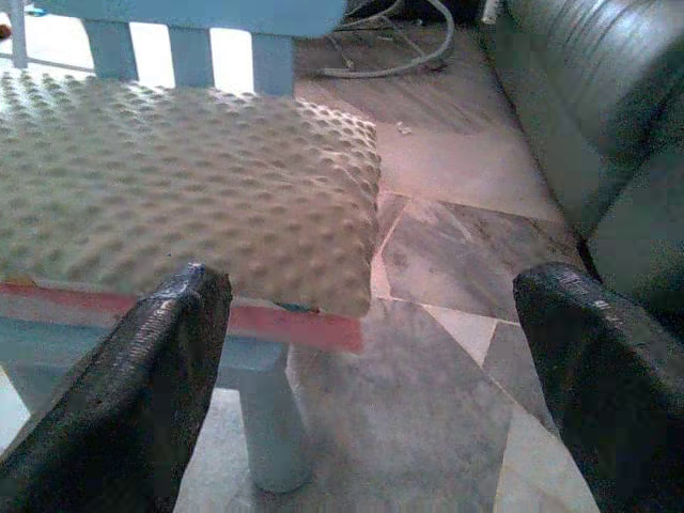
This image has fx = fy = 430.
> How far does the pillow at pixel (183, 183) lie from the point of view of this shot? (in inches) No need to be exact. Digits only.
13
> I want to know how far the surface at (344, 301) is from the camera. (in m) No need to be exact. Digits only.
0.29
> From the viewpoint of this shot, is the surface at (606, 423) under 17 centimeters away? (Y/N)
Y
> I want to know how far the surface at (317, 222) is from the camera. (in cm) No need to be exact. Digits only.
31
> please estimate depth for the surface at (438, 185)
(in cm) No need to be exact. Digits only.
100
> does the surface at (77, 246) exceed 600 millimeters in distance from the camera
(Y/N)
N
